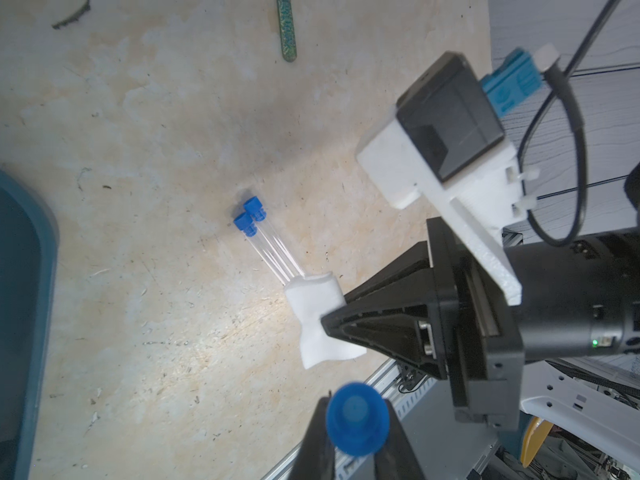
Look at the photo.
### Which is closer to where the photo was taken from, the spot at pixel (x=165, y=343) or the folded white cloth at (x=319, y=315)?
The folded white cloth at (x=319, y=315)

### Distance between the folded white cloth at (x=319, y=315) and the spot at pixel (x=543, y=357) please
4.5 in

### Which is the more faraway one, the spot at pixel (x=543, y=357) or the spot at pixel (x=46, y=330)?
The spot at pixel (x=46, y=330)

